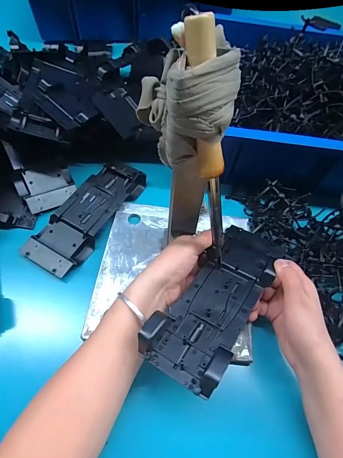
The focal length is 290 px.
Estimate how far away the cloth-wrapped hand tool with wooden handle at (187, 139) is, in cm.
25.8
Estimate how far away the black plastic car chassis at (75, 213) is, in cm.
41.3
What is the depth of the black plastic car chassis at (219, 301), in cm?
29.9
